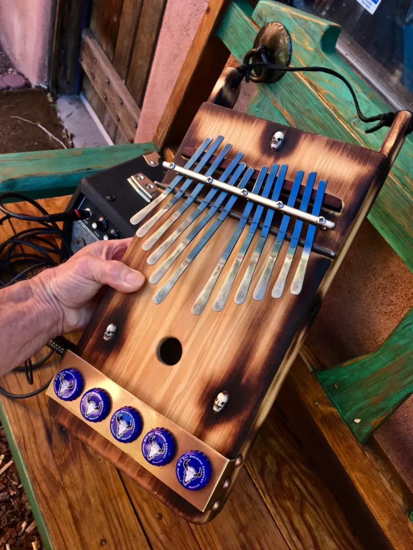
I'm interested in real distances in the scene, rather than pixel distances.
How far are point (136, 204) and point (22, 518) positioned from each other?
35.3 inches

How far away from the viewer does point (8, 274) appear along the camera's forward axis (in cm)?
95

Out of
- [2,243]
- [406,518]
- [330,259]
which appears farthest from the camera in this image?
[2,243]

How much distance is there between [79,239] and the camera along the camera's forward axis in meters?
0.96

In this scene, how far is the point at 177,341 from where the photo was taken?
64 cm

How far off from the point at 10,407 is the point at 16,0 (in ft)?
7.60

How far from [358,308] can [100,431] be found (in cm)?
57

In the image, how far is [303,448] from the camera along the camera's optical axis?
85cm

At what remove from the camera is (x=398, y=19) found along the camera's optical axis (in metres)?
0.79

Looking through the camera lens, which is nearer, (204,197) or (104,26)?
(204,197)

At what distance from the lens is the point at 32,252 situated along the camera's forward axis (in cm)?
100

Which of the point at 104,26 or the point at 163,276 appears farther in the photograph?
the point at 104,26

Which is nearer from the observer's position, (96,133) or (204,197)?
(204,197)

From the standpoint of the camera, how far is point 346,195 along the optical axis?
1.91ft

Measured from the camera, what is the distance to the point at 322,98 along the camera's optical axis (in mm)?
762

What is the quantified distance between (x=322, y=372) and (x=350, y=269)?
8.8 inches

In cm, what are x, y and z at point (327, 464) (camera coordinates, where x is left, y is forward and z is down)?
(-23, 79, 36)

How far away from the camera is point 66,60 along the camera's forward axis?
7.28ft

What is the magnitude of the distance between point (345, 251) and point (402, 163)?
197mm

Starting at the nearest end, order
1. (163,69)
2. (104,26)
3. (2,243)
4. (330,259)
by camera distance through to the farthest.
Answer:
1. (330,259)
2. (2,243)
3. (163,69)
4. (104,26)

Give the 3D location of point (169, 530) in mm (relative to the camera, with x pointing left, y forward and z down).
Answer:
(63, 704, 438)

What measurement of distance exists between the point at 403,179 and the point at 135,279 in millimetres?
453

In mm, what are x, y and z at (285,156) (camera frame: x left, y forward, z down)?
(-122, 635, -184)
